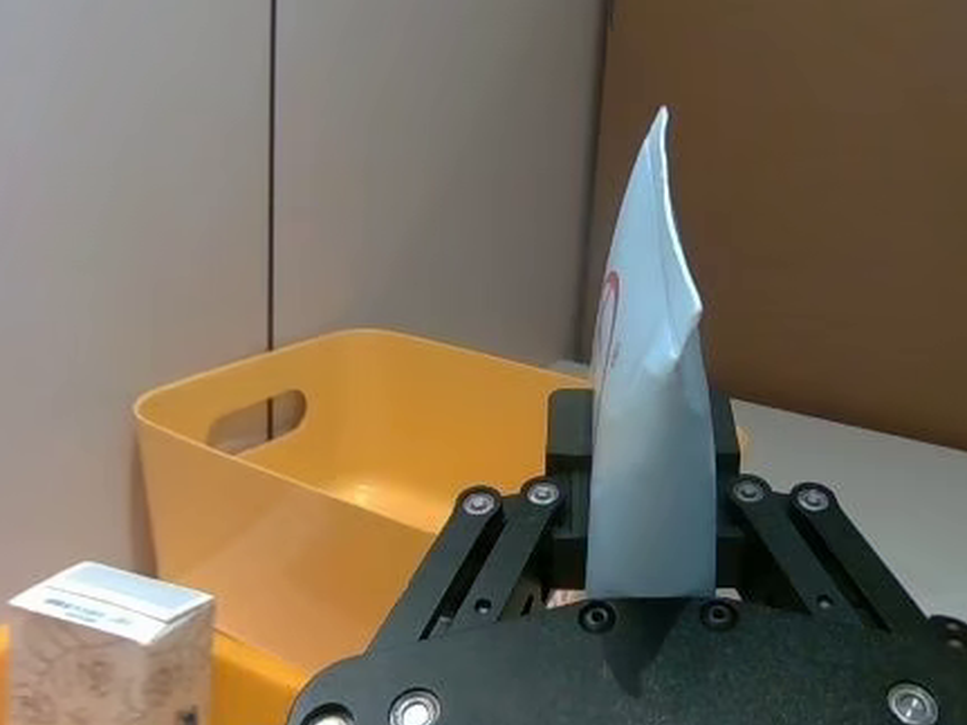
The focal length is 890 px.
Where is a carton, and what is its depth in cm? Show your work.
Pixel: (108, 683)
Opposite edges: (9, 672), (209, 679)
Span in pixels = sqrt((209 - 9)^2 + (679 - 672)^2) = 200 px
True span: about 7.0 cm
Distance = focal length * true span / span in pixels = 890 * 7.0 / 200 = 31.1 cm
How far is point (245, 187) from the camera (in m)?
0.518
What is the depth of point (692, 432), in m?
0.140
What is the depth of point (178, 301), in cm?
48.8
